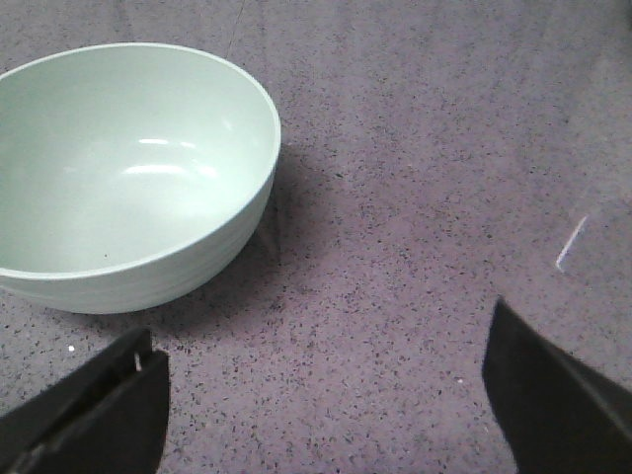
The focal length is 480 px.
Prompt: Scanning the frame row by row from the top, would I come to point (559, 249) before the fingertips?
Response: Yes.

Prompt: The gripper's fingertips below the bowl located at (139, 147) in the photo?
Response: Yes.

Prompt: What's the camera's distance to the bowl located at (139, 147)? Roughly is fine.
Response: I'd estimate 15 inches.

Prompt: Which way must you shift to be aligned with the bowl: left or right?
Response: Easy: left.

